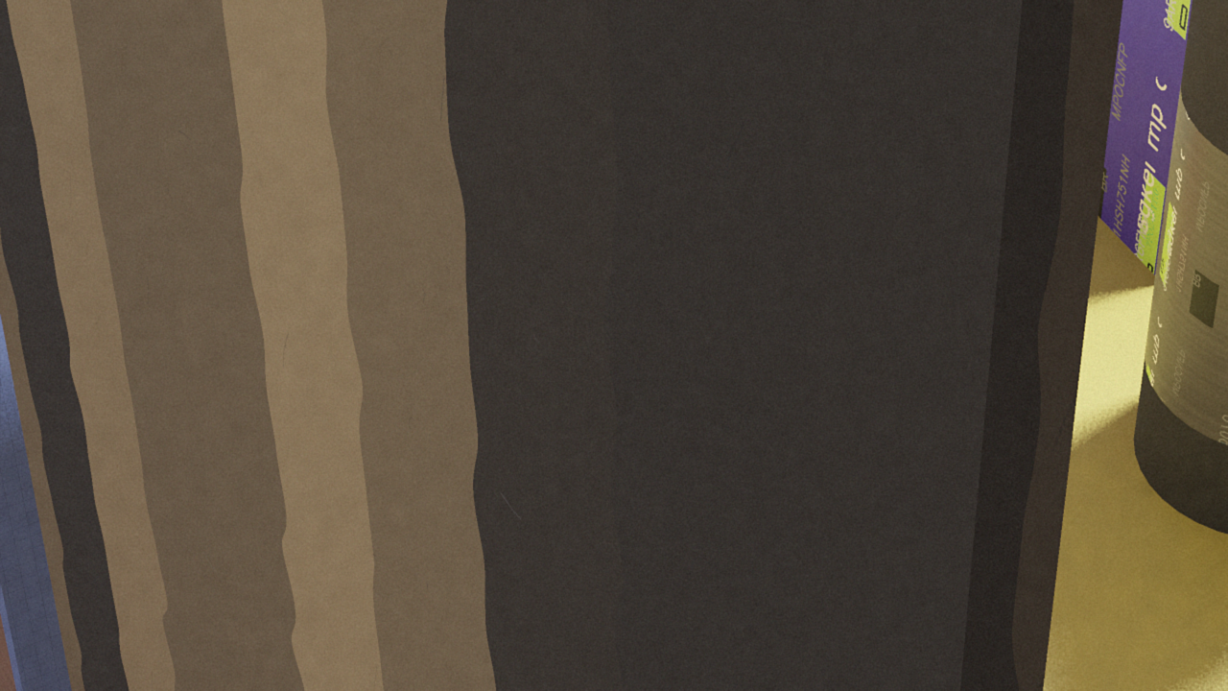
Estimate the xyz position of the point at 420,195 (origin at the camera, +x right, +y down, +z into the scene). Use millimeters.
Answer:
(-50, -39, 839)

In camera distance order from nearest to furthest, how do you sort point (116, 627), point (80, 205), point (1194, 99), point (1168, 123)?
point (1194, 99) → point (1168, 123) → point (80, 205) → point (116, 627)

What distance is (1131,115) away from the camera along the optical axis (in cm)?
116.3

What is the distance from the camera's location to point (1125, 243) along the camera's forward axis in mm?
1197

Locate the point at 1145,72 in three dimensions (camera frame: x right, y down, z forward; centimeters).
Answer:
(18.9, -9.7, 114.4)

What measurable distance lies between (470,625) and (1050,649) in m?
0.221

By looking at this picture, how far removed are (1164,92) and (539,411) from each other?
16.00 inches

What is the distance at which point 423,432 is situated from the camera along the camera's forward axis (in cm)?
90.9

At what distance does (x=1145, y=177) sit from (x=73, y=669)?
0.701 meters

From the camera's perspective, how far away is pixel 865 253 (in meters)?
0.599

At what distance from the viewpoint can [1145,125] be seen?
1.156 meters

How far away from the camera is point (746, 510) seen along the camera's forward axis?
2.290ft

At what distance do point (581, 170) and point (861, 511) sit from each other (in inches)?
4.85

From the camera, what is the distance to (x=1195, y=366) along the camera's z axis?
3.454ft

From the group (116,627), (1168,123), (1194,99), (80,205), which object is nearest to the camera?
(1194,99)

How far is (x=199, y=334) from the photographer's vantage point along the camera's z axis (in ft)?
3.701

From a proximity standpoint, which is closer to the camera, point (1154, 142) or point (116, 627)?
point (1154, 142)

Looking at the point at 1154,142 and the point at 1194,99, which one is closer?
the point at 1194,99

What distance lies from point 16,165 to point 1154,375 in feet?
1.656

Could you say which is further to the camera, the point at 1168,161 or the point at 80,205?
the point at 80,205

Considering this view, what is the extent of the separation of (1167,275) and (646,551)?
0.340 metres

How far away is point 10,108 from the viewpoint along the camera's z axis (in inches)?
51.49

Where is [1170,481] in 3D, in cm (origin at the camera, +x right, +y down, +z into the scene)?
(18.9, 4.6, 109.2)
